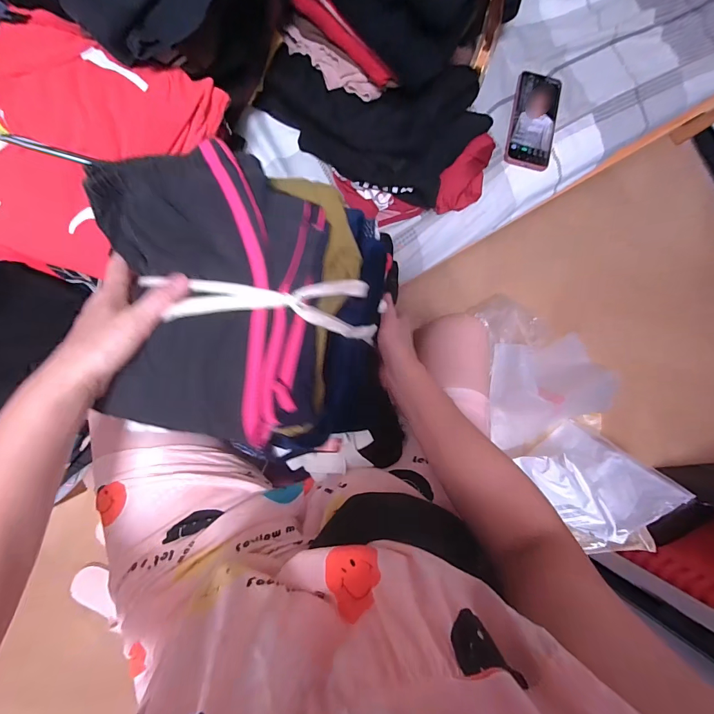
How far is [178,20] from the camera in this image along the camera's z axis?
0.351 meters

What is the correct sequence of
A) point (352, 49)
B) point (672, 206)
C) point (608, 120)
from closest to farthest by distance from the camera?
point (352, 49) → point (608, 120) → point (672, 206)

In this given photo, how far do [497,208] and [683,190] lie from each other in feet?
3.470

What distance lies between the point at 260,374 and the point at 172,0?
359 mm

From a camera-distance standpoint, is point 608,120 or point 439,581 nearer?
point 439,581

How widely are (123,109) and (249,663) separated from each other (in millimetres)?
504

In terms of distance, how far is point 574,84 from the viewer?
64.6 centimetres

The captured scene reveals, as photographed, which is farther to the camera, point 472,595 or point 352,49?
point 352,49

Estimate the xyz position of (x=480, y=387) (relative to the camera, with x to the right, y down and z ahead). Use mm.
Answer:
(167, 41, 502)

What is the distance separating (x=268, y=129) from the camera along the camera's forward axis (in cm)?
58.4

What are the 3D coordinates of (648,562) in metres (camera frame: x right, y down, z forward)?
(0.713, 0.503, 0.908)

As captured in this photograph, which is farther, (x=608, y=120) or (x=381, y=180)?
(x=608, y=120)

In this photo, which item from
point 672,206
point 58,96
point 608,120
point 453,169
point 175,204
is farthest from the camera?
point 672,206

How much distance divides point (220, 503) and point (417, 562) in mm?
237

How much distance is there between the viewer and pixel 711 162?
1195 millimetres

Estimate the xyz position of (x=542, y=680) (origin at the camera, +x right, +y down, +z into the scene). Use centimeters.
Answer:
(9.4, 16.4, 18.8)

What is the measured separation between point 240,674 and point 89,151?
483 mm

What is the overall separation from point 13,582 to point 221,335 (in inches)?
8.54

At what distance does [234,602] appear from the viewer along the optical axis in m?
0.260

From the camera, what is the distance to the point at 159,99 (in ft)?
1.304

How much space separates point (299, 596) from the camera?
282mm

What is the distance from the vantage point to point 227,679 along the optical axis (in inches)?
8.00

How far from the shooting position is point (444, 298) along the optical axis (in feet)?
3.171
